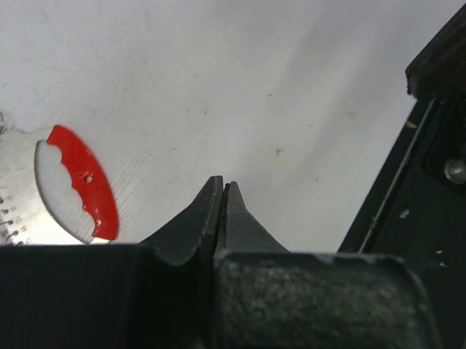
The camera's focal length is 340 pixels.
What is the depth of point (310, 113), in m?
0.36
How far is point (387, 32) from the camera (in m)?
0.41
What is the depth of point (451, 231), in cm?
36.9
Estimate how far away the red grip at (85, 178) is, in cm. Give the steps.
True size ≈ 11.7 cm
Edges: (59, 125), (115, 238)
Apparent size = sqrt((115 - 59)^2 + (238 - 125)^2) = 126 px
Depth = focal length * true size / apparent size = 340 * 11.7 / 126 = 31.6 cm
